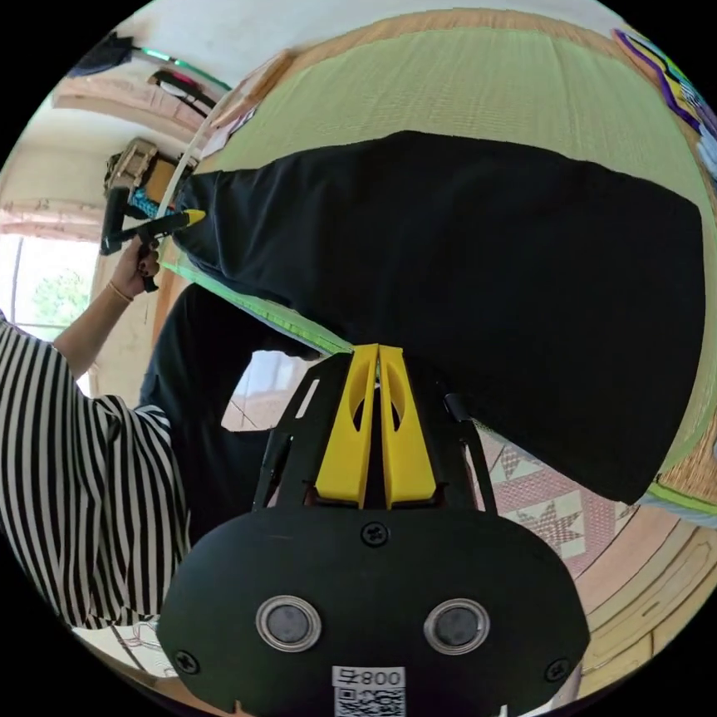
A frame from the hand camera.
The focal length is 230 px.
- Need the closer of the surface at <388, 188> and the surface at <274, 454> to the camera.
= surface at <274, 454>
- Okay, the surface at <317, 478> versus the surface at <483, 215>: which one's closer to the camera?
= surface at <317, 478>
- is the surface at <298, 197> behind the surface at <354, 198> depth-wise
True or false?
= True
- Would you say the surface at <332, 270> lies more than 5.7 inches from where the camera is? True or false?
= True
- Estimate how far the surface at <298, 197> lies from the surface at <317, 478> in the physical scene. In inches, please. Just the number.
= 13.1
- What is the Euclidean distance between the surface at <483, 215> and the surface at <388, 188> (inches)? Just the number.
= 4.2
